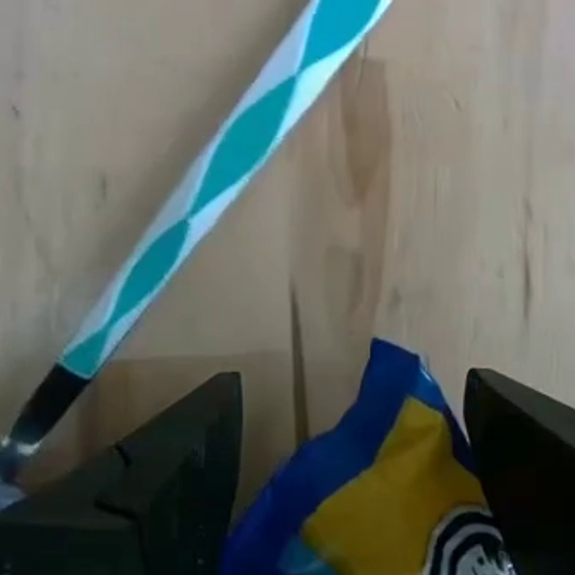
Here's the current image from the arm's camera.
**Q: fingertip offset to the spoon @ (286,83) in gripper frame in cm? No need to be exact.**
left by 2 cm, up by 6 cm, forward by 2 cm

